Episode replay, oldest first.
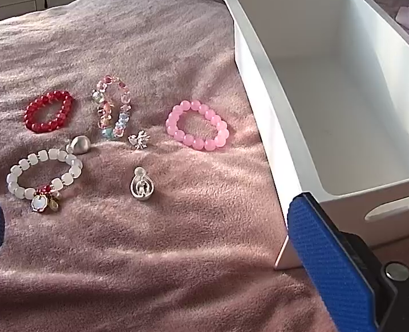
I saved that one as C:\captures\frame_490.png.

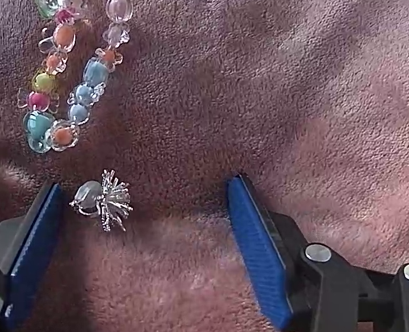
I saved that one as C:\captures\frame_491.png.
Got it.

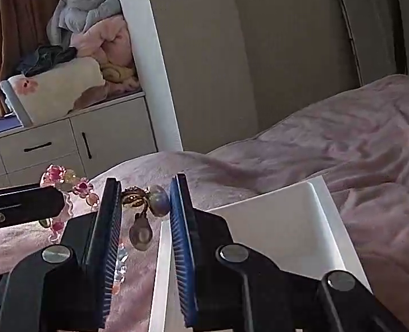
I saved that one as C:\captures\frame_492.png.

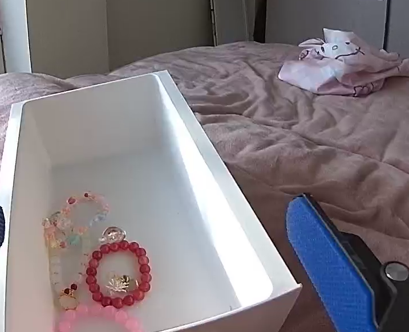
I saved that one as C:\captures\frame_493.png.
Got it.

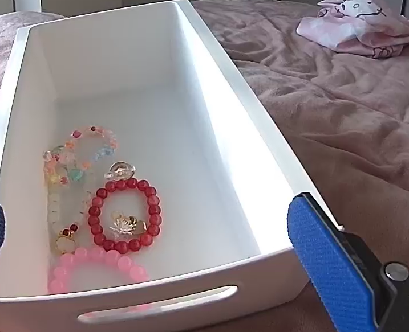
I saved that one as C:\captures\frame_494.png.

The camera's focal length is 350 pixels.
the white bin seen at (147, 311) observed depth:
0.17 metres
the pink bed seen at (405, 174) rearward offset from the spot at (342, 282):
0.25 metres
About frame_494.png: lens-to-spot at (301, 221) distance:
0.11 metres
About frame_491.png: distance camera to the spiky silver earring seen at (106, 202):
0.10 metres
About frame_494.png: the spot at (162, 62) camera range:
0.38 metres
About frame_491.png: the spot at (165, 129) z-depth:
0.11 metres
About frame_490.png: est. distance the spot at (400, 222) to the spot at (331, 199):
0.10 metres
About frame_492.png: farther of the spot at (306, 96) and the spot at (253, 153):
the spot at (306, 96)
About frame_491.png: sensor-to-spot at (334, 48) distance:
0.13 metres
